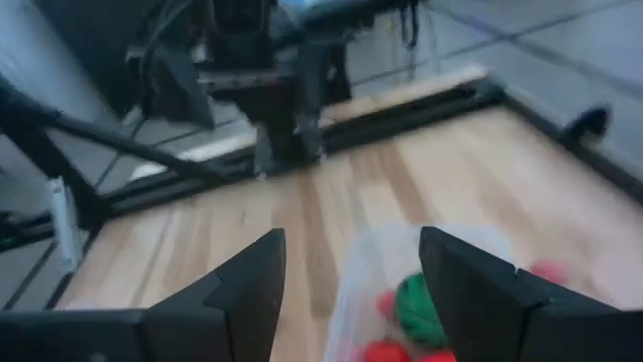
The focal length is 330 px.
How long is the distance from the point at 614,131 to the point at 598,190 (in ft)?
5.718

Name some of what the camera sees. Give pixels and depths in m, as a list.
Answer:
- green striped ball (416,304): 0.259 m

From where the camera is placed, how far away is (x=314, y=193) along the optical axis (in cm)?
49.8

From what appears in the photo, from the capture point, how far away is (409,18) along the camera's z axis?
124.0 cm

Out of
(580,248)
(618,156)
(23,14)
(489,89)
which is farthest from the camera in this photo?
(23,14)

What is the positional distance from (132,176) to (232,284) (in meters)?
0.706

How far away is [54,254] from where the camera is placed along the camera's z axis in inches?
21.70

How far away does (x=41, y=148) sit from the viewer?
0.500 metres

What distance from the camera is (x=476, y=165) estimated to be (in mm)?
451

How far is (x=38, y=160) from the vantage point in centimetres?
50.8

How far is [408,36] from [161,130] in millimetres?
2605

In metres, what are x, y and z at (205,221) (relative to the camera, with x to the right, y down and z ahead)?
(-0.181, 0.063, 0.515)

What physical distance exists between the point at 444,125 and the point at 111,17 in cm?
395.3

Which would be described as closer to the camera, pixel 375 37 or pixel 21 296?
pixel 21 296

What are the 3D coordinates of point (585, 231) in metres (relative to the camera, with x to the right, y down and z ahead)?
(0.270, 0.051, 0.334)

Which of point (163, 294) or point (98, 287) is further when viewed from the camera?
point (98, 287)

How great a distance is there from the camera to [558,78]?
213.7 centimetres

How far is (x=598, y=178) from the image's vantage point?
1.245 ft
